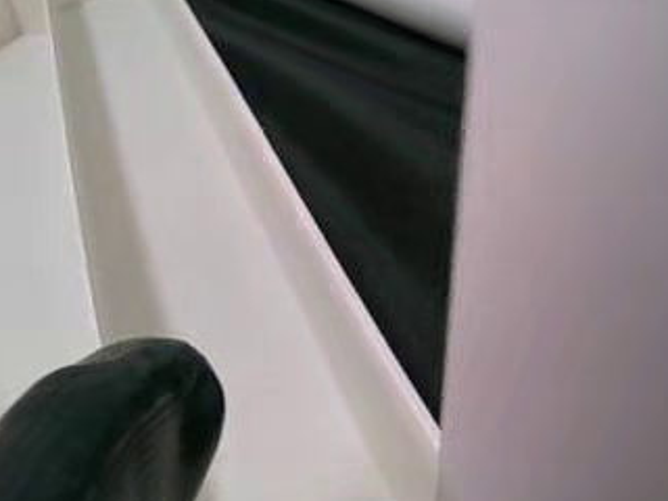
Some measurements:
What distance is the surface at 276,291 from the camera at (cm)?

About 22.2 centimetres

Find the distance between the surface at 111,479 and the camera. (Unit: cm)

About 7.0 centimetres

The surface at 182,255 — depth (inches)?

About 9.5 inches

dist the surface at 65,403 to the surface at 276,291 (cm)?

About 14.9 centimetres

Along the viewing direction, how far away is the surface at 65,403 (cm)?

About 7.3 centimetres

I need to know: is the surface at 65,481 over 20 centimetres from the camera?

Nope

